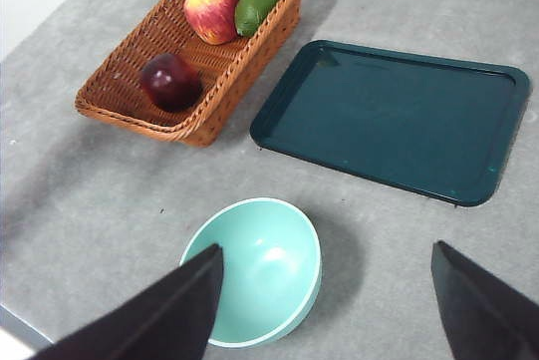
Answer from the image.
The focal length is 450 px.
hand lined up w/ the dark green tray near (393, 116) to within 5 centimetres?
[a] Yes [b] No
Answer: b
How far is the mint bowl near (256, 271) laterally from where the fingertips are?
[a] left by 6.3 centimetres [b] right by 6.3 centimetres
Answer: a
Estimate how much forward motion is left before the fingertips draw even with the mint bowl.
[a] 23.5 centimetres [b] 40.1 centimetres
Answer: a
how far is the dark green tray in front of gripper along the direction its pointing
[a] 20.4 centimetres [b] 34.1 centimetres
Answer: b
